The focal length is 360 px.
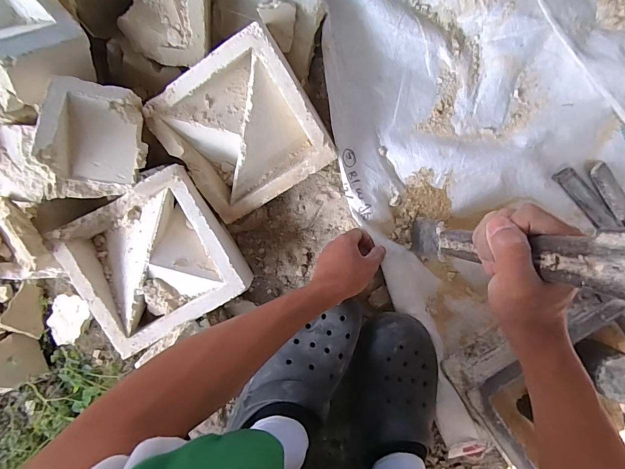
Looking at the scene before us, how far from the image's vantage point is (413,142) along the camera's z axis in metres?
0.561

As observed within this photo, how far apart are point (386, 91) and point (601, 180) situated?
332mm

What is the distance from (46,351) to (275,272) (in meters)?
0.390

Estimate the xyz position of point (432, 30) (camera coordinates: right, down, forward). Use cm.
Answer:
(18.2, -30.8, 54.3)

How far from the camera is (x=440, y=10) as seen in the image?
551mm

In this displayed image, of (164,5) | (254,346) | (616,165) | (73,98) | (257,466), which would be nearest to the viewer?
(257,466)

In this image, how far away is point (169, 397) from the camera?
0.912 ft

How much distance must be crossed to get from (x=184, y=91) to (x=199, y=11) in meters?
0.106

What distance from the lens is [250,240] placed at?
0.600 m

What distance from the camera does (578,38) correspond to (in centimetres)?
51.7

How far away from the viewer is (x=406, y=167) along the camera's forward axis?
55.8 centimetres

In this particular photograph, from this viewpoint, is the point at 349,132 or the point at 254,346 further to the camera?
the point at 349,132

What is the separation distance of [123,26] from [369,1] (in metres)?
0.355

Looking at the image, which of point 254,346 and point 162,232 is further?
point 162,232

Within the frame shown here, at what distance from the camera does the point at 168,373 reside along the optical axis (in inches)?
11.40

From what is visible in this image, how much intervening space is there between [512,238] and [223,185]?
16.44 inches

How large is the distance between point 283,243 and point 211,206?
12.8 centimetres

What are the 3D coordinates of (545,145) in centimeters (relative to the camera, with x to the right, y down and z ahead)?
(34.1, -13.0, 52.5)

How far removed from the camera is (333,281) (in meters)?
0.433

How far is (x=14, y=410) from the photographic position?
60.7 centimetres

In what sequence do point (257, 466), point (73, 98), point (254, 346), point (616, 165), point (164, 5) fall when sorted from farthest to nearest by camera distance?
point (616, 165), point (164, 5), point (73, 98), point (254, 346), point (257, 466)

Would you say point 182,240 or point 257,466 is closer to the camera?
point 257,466

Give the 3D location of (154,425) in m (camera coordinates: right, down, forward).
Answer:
(-0.117, 0.141, 0.264)
